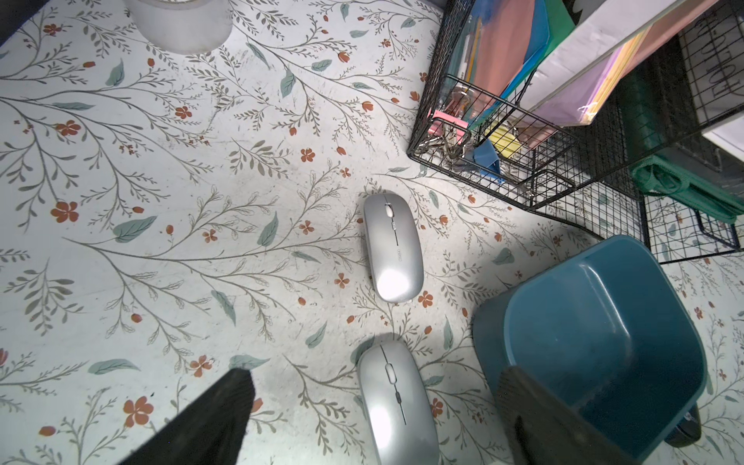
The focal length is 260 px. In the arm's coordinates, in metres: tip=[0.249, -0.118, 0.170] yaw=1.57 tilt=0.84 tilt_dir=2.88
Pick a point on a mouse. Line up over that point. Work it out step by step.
Mouse: at (393, 393)
Where the gripper would land: (322, 349)
Gap right in the image ≈ 0.060 m
Gap up in the image ≈ -0.032 m
Image right, in the arm's axes = (cos(yaw), sin(yaw)) = (cos(1.57), sin(1.57)) = (0.001, 1.000)
Image up, in the arm's axes = (-sin(yaw), cos(yaw)) = (-1.000, 0.001)
Move = gap right × image right + gap up × image up = 0.060 × (0.001, 1.000) + (-0.032) × (-1.000, 0.001) = (0.032, 0.060) m
New position = tip + move = (0.249, -0.118) + (0.032, 0.060) = (0.281, -0.058) m
Length of the move = √(0.032² + 0.060²) = 0.068 m
Lined up before the move (within 0.02 m)? 0.068 ≥ 0.02, so no
